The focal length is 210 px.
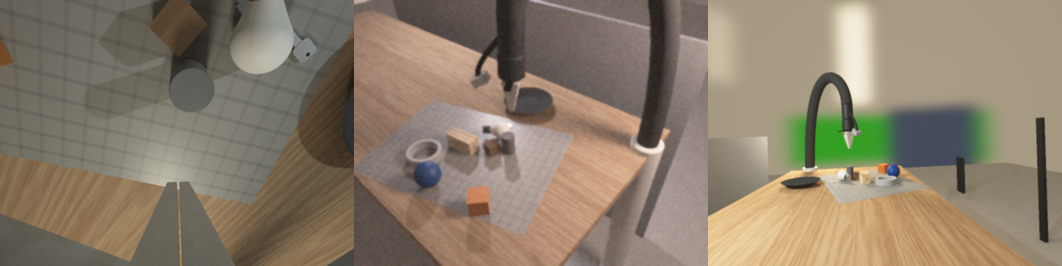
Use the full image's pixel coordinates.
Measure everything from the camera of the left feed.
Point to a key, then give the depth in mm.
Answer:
(302, 49), 206 mm

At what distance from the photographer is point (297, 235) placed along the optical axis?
1.096 ft

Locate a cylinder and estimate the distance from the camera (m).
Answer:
(190,85), 0.166 m

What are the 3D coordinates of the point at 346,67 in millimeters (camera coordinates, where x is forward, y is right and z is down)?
(218, 173, -67)

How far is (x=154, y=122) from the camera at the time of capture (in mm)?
244

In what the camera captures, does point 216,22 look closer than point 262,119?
Yes

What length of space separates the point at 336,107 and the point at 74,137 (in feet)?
0.991

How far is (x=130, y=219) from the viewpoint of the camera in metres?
0.314

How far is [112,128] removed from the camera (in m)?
0.247

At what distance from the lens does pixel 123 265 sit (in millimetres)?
1594

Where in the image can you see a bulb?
(262, 36)

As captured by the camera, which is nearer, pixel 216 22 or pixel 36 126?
pixel 216 22

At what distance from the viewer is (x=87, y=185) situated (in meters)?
0.285

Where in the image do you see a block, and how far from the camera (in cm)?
(177, 25), 16.9 cm

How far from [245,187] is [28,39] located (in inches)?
11.73

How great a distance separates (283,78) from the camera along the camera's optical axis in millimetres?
222

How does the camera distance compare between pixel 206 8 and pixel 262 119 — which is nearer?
pixel 206 8

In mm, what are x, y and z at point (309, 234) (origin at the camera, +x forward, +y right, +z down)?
(333, 206, 159)

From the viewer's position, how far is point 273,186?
288 mm

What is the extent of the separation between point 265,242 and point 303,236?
60mm

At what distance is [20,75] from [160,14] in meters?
0.161
